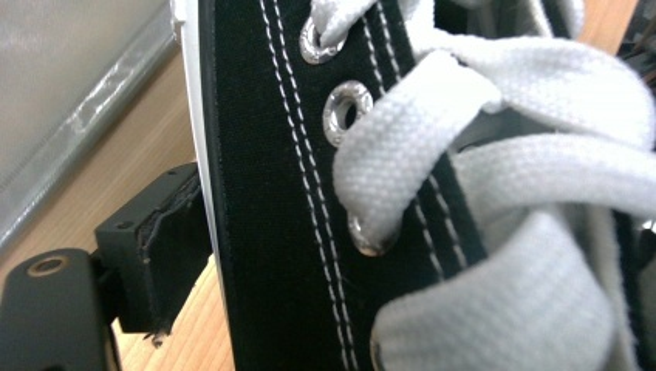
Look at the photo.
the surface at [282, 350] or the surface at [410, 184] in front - The surface at [410, 184]
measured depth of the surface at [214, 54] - 0.077 m
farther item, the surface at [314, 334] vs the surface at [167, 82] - The surface at [167, 82]
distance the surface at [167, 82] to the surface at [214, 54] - 0.175 m
